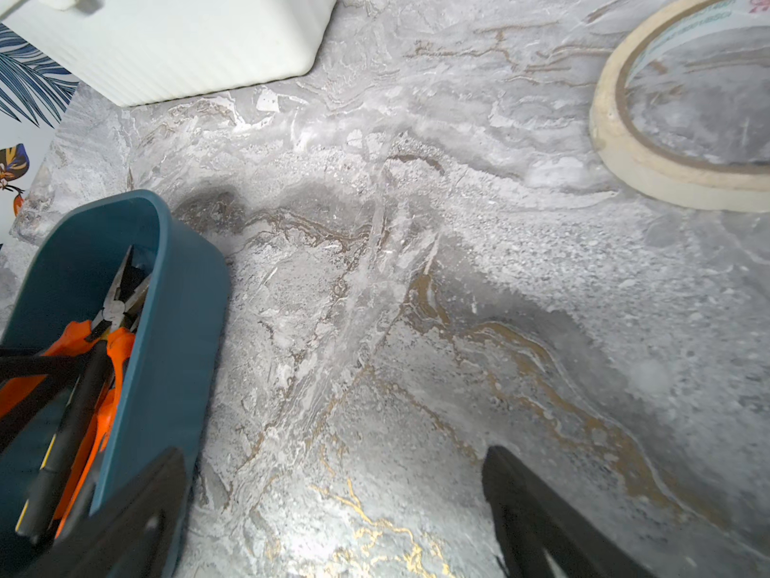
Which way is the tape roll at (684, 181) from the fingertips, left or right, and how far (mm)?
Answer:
I'd say 134 millimeters right.
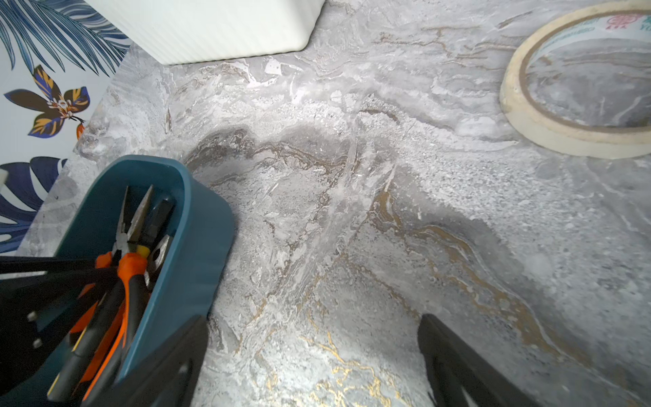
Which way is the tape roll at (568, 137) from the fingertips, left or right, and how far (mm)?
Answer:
I'd say 148 millimeters right.
